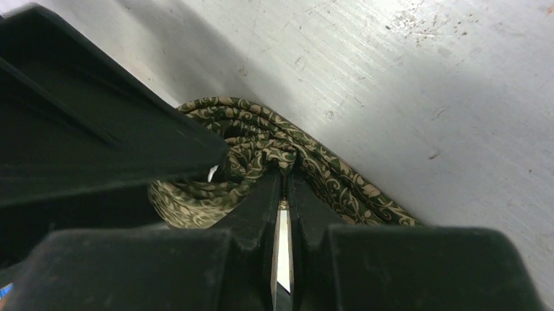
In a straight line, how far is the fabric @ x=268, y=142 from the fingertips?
2 centimeters

